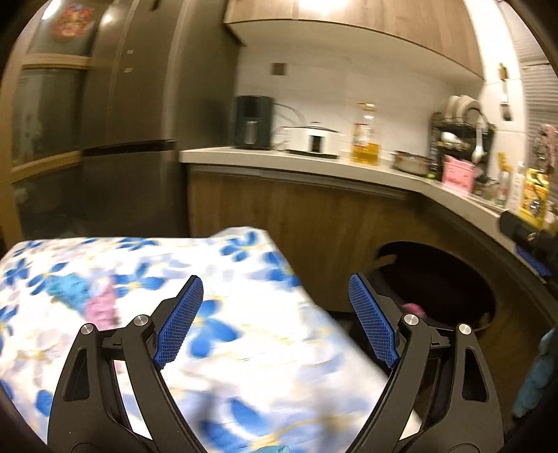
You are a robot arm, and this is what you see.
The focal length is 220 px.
Prompt: Is the grey fridge at (x=129, y=139) or the blue-flowered cloth at (x=140, y=279) the nearer one?
Response: The blue-flowered cloth

Prompt: Please tell me the depth of the surface at (x=113, y=247) as seen from the camera.
Response: 0.340 metres

Prompt: Could you work out the distance between the grey fridge at (x=129, y=139) and the surface at (x=122, y=232)?
Response: 0.457 metres

Prompt: For the log: distance between the blue-flowered cloth at (x=140, y=279) and the surface at (x=187, y=102)?
Response: 0.769 metres

